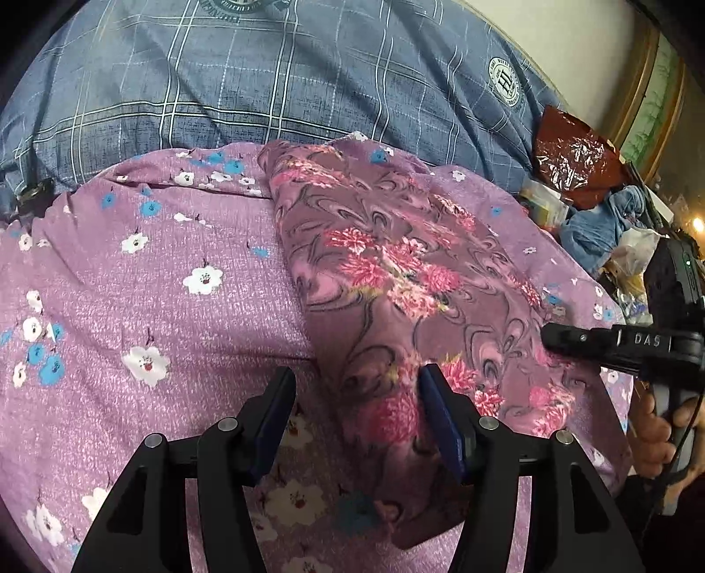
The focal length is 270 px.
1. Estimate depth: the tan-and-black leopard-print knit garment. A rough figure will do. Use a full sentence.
I can't tell, because I don't see any tan-and-black leopard-print knit garment.
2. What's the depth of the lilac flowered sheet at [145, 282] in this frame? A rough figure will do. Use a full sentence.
The lilac flowered sheet at [145, 282] lies at roughly 143 mm from the camera.
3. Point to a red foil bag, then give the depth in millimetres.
[572, 164], 476 mm
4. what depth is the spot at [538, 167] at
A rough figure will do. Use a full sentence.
The spot at [538, 167] is at a depth of 536 mm.
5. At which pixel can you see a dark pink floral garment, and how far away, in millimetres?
[395, 282], 144 mm
